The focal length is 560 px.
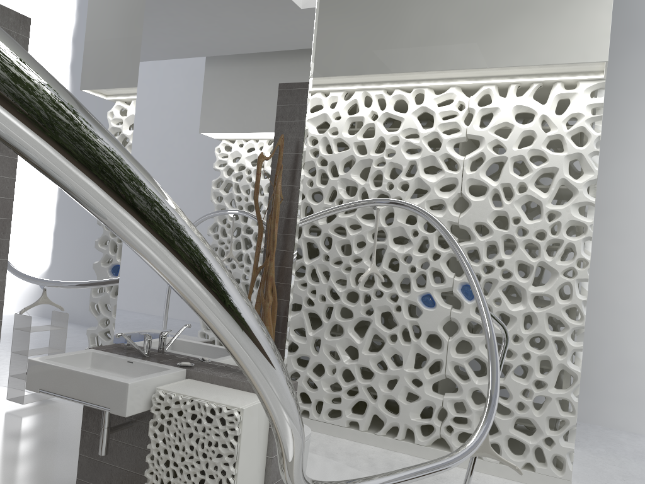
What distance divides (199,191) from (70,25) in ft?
28.6

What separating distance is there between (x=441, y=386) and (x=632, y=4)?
4732mm

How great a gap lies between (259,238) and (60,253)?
26.8 feet

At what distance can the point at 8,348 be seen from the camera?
286 inches

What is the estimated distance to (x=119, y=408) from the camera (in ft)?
8.01

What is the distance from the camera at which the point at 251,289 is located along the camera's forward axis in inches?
110

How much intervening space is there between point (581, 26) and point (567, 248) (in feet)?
5.43

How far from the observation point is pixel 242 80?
9.42ft

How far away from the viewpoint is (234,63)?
9.52 feet

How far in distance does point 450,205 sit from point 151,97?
8.47 ft

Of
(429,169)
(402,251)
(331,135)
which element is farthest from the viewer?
(429,169)

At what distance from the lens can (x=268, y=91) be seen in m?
2.80

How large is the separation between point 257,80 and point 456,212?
2394mm

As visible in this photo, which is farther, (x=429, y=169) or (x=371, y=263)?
(x=429, y=169)

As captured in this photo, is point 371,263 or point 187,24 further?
point 371,263

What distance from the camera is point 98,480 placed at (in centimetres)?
299

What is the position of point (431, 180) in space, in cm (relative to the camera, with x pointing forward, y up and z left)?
(473, 52, -92)

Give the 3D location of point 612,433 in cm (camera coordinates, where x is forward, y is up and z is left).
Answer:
(587, -201, -305)

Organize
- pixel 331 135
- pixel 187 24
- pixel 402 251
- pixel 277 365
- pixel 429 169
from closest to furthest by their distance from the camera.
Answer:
pixel 277 365, pixel 187 24, pixel 402 251, pixel 331 135, pixel 429 169

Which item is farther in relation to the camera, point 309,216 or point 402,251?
point 402,251

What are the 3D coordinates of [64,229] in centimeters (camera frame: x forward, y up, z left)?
(974, 21, 450)

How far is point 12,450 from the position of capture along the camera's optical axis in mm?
3686

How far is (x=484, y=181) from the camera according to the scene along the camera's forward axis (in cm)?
453
